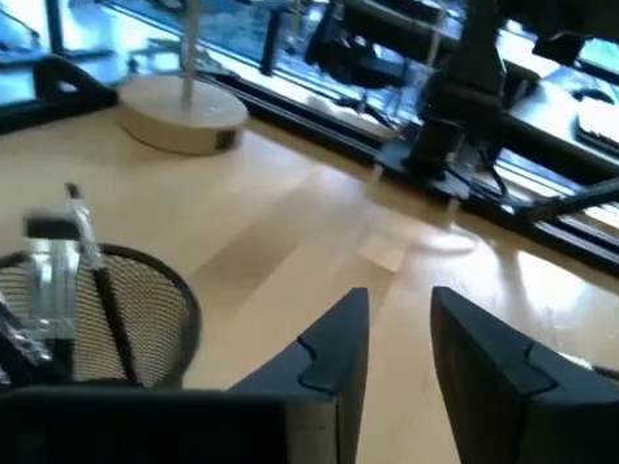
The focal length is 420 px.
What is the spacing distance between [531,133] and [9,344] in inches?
33.20

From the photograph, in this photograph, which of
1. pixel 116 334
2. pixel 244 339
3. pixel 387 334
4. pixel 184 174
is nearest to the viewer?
pixel 116 334

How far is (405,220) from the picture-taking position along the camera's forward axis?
484mm

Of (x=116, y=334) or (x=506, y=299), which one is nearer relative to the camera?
(x=116, y=334)

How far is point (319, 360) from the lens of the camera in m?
0.067

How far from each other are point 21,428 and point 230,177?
437mm

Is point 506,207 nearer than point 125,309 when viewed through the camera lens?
No

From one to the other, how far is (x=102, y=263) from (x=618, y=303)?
522 mm

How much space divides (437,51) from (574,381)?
0.825 meters

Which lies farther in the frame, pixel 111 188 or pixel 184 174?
pixel 184 174

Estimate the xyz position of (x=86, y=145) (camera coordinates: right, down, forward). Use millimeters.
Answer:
(-224, -88, 448)

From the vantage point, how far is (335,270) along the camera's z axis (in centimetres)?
38.2

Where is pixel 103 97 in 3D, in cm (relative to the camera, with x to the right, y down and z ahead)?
(-23.6, -15.6, 51.1)

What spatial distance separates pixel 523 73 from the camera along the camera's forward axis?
0.819m

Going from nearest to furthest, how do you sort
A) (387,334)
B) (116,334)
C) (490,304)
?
(116,334) < (387,334) < (490,304)

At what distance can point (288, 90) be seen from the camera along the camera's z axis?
710mm

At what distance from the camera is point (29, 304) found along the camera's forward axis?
0.177 m

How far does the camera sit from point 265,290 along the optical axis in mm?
341

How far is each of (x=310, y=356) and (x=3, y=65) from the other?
10.810ft

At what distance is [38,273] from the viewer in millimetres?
179

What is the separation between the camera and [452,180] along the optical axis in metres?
0.552

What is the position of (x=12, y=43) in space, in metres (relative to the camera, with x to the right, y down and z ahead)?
(-1.864, -1.188, 2.839)

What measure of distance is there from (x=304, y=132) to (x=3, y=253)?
38.0cm
